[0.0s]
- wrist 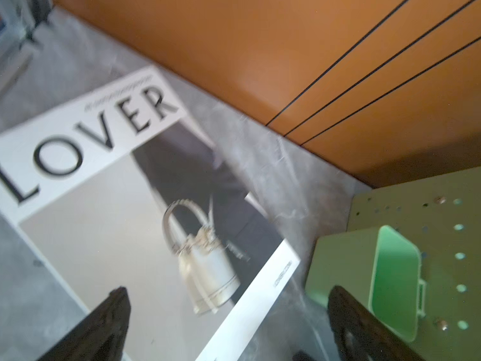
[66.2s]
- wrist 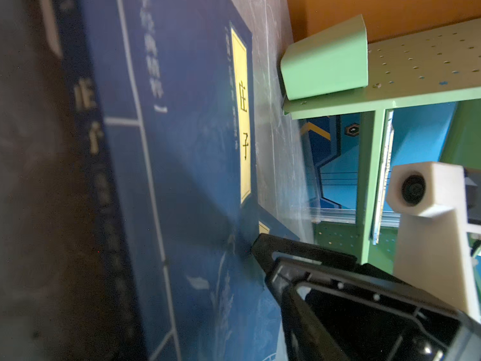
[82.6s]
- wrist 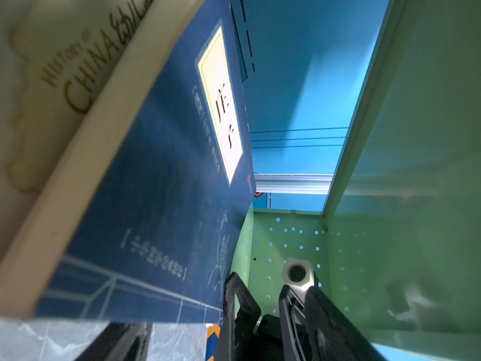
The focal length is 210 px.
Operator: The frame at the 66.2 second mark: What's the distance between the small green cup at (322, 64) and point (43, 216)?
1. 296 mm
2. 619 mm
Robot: 1.
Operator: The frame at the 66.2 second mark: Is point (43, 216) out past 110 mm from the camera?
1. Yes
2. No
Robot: 2.
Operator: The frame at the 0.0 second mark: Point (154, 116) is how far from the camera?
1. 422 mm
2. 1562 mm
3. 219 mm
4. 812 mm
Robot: 3.
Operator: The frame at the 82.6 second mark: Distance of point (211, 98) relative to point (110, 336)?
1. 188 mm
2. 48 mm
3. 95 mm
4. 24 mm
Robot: 3.
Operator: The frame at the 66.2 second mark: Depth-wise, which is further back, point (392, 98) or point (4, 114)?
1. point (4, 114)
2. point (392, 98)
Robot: 2.
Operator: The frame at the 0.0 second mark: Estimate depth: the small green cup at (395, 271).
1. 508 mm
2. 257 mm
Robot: 2.
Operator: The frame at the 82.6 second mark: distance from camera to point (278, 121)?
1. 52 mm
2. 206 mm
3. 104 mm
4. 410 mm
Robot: 4.
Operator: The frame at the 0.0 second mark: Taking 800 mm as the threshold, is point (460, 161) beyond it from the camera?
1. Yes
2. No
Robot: 2.
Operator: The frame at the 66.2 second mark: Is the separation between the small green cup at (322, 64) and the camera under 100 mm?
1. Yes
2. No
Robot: 2.
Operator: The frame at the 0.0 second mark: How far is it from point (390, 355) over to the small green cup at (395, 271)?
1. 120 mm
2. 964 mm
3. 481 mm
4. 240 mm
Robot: 4.
